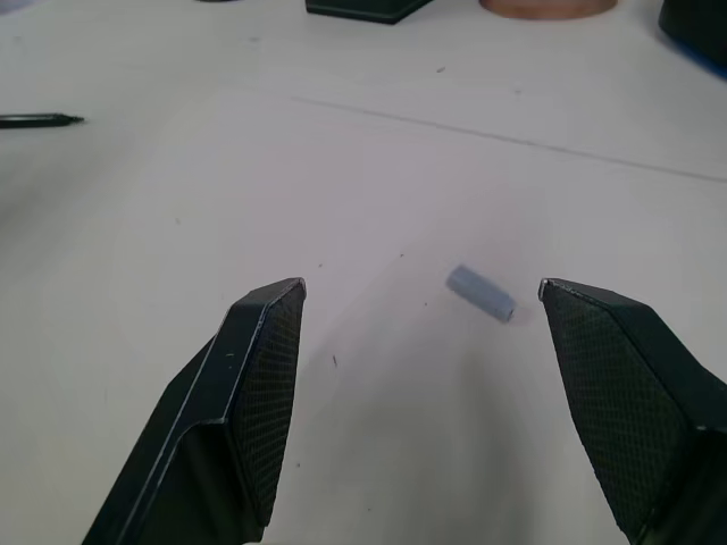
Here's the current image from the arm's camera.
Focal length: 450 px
**What distance is point (407, 26) from the camera at?**
approximately 45.8 cm

**Checking: how far is point (268, 348) from my camera right now?**
approximately 7.3 cm

**So how far away from us is point (609, 337) in this picture?**
approximately 7.3 cm

